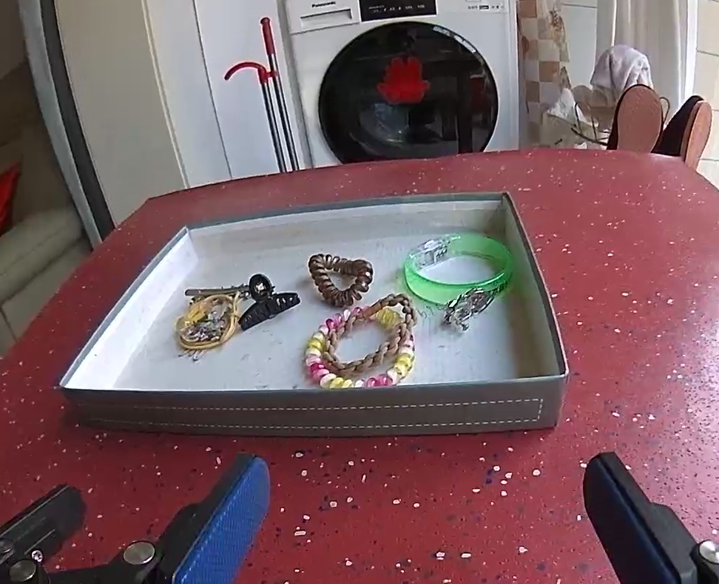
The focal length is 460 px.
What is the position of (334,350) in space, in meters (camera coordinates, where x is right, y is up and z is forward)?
(-0.015, -0.034, 0.264)

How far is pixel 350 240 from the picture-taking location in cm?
38.3

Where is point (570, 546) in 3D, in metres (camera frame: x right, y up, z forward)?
(0.083, -0.102, 0.148)

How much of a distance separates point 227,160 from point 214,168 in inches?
4.04

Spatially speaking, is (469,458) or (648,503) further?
(469,458)

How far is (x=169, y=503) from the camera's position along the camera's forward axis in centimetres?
20.1

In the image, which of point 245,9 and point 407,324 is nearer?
point 407,324

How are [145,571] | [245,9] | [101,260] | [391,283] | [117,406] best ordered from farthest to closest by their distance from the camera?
[245,9] → [101,260] → [391,283] → [117,406] → [145,571]

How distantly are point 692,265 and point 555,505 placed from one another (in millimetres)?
244

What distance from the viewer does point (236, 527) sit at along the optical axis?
8.9cm

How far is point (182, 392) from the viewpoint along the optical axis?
0.213 metres

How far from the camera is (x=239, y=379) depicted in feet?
0.865

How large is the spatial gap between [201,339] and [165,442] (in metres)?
0.079

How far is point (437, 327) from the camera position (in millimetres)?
270

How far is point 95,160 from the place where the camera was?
3.339ft

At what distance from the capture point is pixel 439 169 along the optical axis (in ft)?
1.678

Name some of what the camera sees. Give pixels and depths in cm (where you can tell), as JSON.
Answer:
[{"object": "grey tray", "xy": [319, 411], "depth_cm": 20.7}, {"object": "brown braided band", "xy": [359, 345]}, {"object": "red speckled table", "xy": [660, 389], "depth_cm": 20.2}, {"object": "green bangle", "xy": [458, 265]}, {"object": "brown spiral hair tie", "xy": [337, 276]}]

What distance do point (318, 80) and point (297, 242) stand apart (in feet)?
3.087
